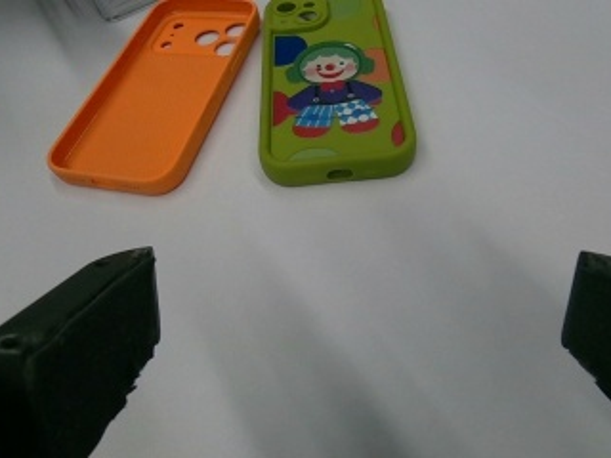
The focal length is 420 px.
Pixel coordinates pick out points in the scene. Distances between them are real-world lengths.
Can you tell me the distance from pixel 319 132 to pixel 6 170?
0.582 feet

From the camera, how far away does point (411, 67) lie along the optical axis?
0.238 metres

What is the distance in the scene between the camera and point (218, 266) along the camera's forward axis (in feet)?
0.602

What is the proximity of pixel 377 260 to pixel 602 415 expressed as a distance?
0.093 m

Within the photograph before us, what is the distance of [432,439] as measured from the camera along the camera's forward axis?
0.445ft

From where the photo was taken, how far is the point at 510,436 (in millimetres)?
133

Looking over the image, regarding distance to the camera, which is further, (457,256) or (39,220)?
(39,220)

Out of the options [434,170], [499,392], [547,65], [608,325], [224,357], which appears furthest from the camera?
[547,65]

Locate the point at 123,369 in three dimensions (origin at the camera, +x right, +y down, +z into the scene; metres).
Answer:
(-0.032, 0.025, 0.074)

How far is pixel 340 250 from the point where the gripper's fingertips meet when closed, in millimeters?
67

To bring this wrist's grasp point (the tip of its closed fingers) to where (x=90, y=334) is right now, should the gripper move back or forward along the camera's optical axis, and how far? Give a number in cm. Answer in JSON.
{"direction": "back", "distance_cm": 4.6}

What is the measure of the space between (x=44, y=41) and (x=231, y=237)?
238 mm

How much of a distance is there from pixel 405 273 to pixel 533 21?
0.191m

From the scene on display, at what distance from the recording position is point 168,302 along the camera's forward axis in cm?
17.7

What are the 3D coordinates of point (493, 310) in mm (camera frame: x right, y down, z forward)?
(72, 31, 156)

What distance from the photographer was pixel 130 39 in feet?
0.891

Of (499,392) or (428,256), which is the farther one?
(428,256)

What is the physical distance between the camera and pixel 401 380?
0.147 m

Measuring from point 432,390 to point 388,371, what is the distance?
16 millimetres

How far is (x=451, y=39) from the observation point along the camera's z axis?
0.247 meters

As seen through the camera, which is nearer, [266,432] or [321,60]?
[266,432]

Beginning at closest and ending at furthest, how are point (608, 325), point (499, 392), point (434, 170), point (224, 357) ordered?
point (608, 325) < point (499, 392) < point (224, 357) < point (434, 170)

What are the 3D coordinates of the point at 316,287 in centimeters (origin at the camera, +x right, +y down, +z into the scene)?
(0.4, 2.4, 17.1)

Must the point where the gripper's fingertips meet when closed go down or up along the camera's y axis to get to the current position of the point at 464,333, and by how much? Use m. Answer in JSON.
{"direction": "down", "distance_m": 0.032}

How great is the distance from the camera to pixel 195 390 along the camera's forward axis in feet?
0.511

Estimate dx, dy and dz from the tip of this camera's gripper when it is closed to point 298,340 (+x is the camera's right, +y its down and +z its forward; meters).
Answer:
(-0.015, 0.037, 0.049)

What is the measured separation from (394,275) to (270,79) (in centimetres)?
13.2
